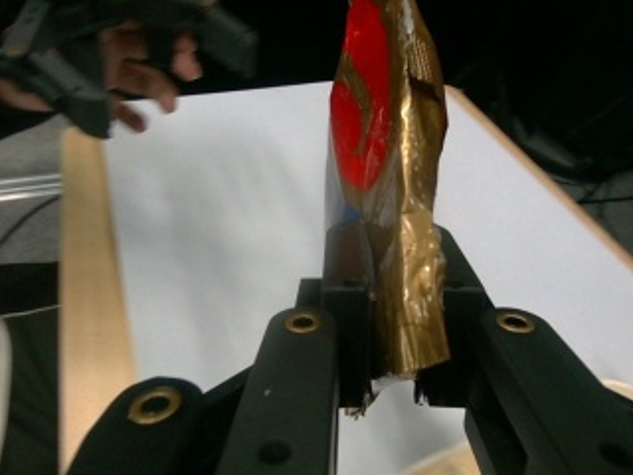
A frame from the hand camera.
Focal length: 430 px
(1) Measure the surface at 190,28 to the surface at 50,276, straight line. Give it in mm.
Solution: They're about 386 mm apart.
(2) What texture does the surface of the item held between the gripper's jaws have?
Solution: It is shiny, crinkled and creased.
(3) Roughly how far is the foil at 382,129 from the surface at 624,196 in the actual scene (mm)?
Solution: Looks like 1896 mm.
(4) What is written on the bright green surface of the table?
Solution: The table surface is white, not green, and no writing is visible on it.
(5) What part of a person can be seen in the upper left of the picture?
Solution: A hand
